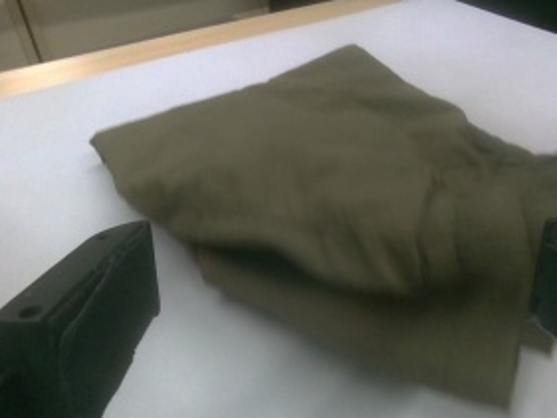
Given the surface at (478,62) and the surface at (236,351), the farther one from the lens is the surface at (478,62).
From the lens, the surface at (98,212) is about 261 millimeters away.
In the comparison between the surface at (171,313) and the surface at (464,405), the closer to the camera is the surface at (464,405).
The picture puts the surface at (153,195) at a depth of 218 millimeters.
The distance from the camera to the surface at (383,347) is 172 millimeters.
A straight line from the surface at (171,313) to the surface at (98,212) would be 90 millimeters long.
